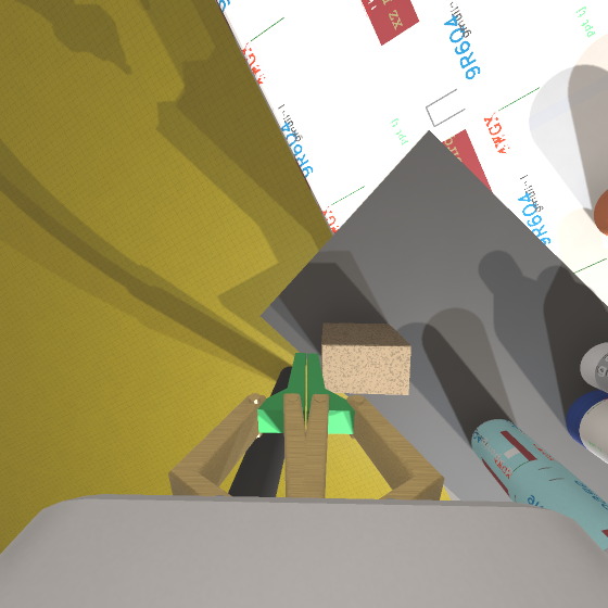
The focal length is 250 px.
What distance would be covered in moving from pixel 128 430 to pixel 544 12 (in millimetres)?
1541

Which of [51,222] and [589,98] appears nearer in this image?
[589,98]

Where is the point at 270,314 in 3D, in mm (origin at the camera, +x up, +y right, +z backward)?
(-12, -37, -285)

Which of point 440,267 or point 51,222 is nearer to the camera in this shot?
point 440,267

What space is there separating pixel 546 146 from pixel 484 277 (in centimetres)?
12.9

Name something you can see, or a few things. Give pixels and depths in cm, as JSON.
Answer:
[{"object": "can", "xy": [539, 477], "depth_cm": 20.6}, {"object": "box", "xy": [365, 359], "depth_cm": 20.4}]

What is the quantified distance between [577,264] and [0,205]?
5.515 ft

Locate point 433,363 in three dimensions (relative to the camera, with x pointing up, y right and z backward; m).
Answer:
(-0.064, 0.141, -0.277)

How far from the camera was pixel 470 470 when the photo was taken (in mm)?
292

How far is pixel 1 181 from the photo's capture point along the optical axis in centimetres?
98.7

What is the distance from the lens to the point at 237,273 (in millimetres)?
958

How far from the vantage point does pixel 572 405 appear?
269mm

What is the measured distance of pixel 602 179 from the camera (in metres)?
0.237

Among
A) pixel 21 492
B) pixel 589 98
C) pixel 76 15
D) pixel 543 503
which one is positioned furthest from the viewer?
pixel 21 492

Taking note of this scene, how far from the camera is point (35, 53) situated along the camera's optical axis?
903 mm

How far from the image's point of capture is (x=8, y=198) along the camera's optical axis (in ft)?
3.264

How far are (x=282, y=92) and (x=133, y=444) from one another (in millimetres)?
1400

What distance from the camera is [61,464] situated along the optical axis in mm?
1169
